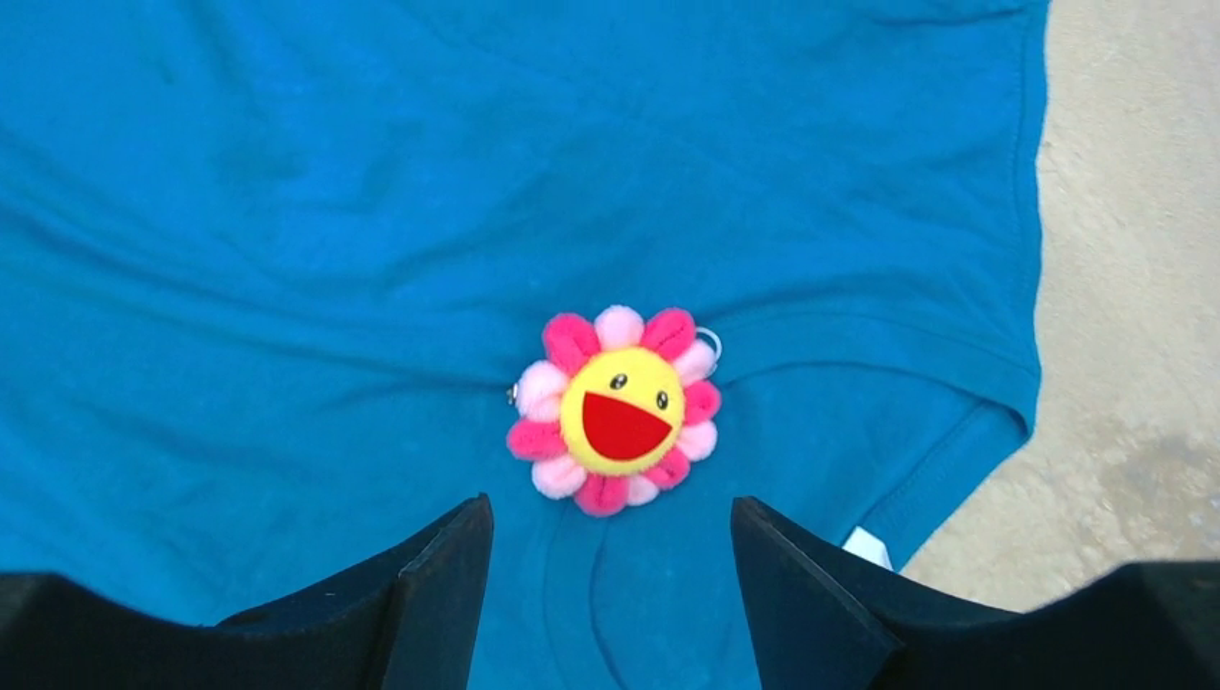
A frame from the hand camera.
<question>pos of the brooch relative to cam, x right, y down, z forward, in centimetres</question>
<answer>(-0.1, 1.4, 18.4)</answer>
